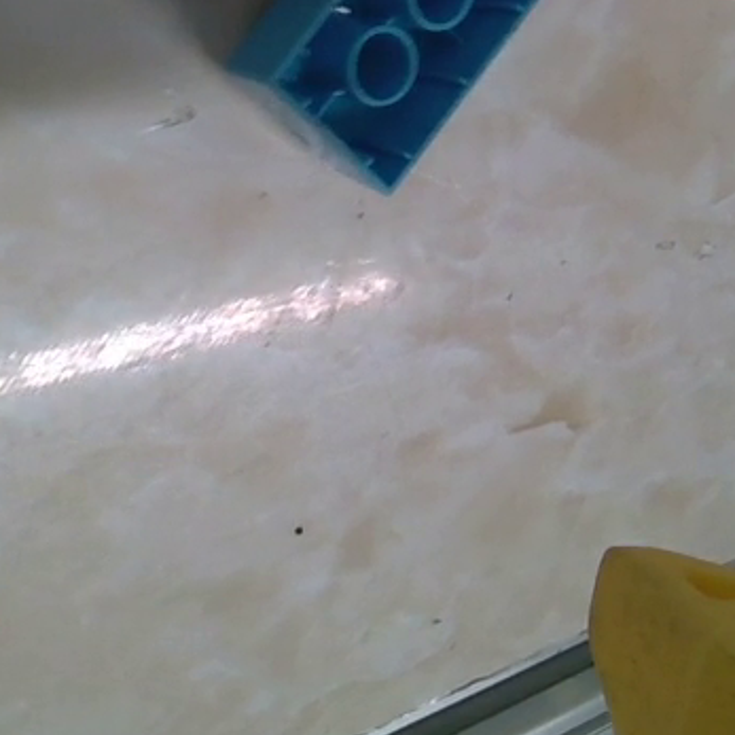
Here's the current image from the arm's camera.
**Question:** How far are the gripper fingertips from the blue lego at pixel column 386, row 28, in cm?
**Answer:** about 8.7 cm

